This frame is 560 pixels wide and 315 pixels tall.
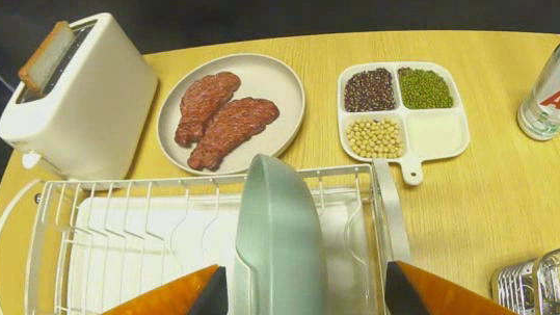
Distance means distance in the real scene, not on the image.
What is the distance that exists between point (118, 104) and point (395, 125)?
34.0cm

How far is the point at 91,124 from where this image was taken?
343 mm

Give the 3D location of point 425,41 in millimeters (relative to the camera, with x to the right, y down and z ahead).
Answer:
(219, -202, 455)

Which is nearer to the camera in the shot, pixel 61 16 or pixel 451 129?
pixel 451 129

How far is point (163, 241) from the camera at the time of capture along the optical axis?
348 mm

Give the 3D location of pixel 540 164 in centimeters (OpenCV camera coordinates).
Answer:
(30.8, 1.6, 31.9)

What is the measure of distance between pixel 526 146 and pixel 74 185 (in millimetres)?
550

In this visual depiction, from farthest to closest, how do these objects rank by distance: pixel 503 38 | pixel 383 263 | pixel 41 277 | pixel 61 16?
1. pixel 61 16
2. pixel 503 38
3. pixel 41 277
4. pixel 383 263

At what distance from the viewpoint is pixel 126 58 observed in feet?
1.341

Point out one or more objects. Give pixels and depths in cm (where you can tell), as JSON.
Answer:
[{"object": "dish rack", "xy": [126, 238], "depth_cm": 35.6}, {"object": "upright plate", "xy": [280, 285]}]

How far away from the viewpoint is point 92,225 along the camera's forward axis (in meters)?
0.375

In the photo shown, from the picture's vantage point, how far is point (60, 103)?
0.296 m

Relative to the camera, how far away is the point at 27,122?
0.934 feet

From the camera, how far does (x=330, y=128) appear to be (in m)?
0.399

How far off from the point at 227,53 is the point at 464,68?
361mm

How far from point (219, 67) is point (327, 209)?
0.282 metres

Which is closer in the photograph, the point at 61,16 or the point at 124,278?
the point at 124,278

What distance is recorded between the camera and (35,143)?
28.9 cm
